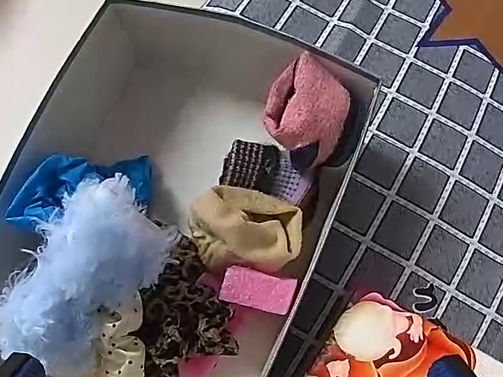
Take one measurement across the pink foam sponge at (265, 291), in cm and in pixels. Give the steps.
Actual size: about 4.3 cm
Edges: (223, 280), (293, 299)
Size in the image = sqrt((293 - 223)^2 + (299 - 280)^2) = 73 px
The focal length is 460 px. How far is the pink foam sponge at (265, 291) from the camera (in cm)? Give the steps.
Distance = focal length * actual size / size in the image = 460 * 4.3 / 73 = 27.1 cm
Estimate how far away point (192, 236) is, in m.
0.312
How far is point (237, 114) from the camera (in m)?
0.360
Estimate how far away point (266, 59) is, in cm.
30.2
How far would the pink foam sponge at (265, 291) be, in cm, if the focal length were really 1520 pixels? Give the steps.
Distance = focal length * actual size / size in the image = 1520 * 4.3 / 73 = 89.5 cm
